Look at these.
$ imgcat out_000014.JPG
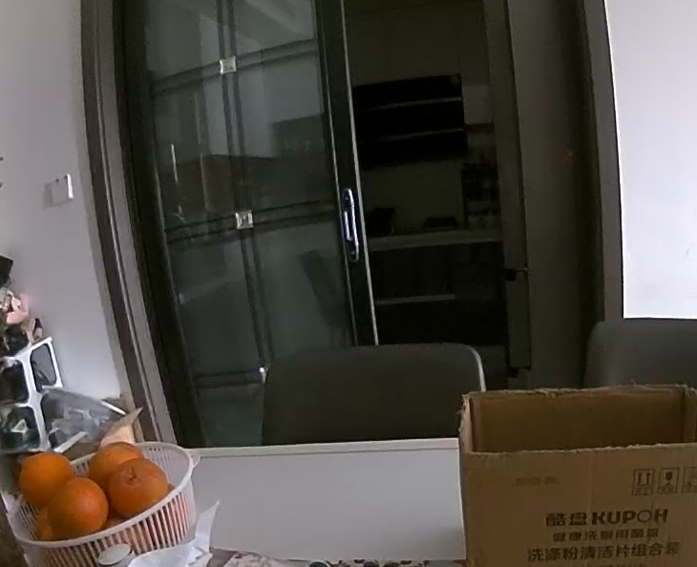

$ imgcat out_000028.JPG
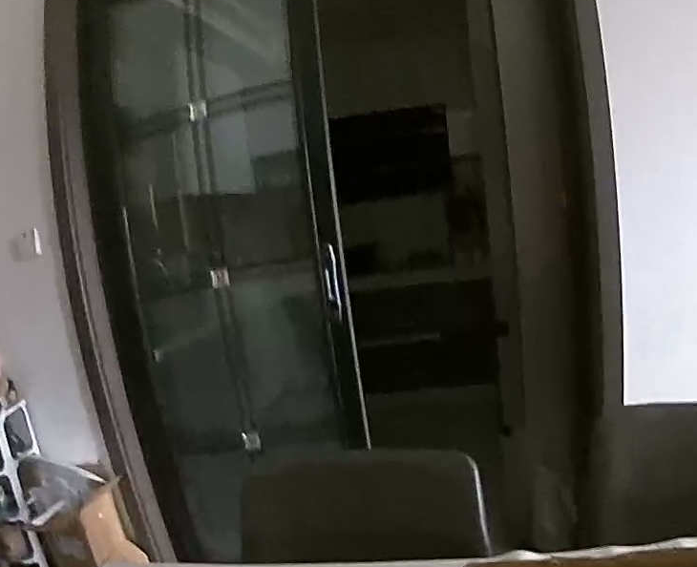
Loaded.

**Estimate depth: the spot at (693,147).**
roughly 1.29 meters

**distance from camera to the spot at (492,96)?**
roughly 1.61 meters

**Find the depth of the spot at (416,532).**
roughly 0.74 meters

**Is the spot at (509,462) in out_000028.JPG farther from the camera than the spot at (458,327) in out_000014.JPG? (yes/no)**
no

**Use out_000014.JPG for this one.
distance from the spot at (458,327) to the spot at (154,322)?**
roughly 2.06 meters

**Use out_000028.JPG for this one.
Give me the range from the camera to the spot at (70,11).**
roughly 1.63 meters

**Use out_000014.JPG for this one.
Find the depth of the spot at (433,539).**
roughly 0.56 meters

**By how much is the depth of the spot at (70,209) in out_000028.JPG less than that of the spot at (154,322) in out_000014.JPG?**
0.28 meters

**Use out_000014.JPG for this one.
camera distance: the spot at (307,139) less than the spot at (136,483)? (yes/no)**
no

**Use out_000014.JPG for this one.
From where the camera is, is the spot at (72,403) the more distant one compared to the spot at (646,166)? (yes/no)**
yes

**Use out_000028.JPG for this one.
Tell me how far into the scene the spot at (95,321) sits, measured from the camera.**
roughly 1.71 meters

